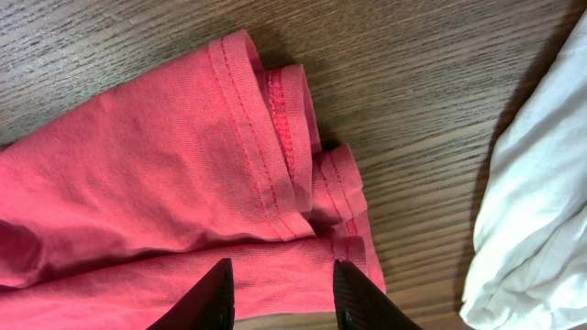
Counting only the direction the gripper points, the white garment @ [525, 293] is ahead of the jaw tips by 0.06 metres.
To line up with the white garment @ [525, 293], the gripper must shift right.
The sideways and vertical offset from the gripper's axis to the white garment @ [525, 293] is 0.14 metres to the right and 0.07 metres down.
